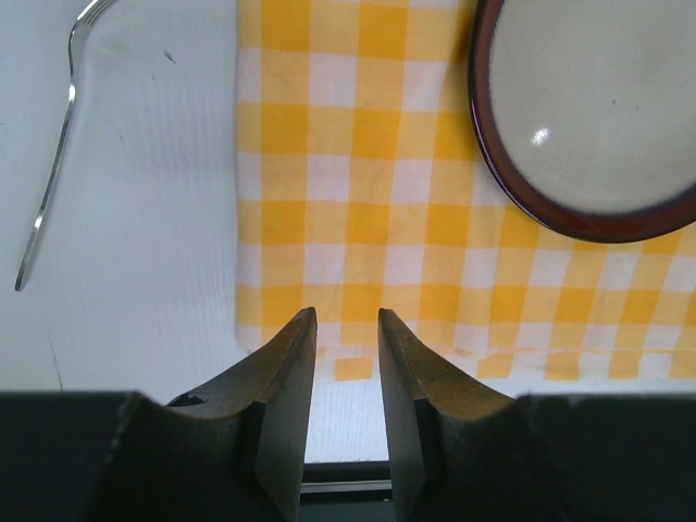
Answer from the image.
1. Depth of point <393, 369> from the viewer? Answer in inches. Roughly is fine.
4 in.
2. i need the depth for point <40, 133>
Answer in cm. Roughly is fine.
22 cm.
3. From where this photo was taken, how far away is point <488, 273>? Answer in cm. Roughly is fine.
27 cm.
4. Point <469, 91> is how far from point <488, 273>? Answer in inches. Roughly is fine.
4 in.
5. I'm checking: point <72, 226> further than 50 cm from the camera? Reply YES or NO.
NO.
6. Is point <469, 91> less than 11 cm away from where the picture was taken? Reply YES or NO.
NO.
